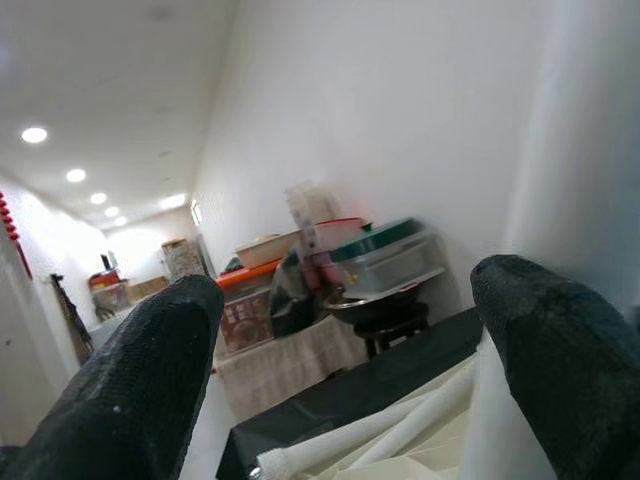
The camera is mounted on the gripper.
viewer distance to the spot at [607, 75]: 3 in
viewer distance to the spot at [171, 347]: 3 in
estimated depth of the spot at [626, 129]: 3 in
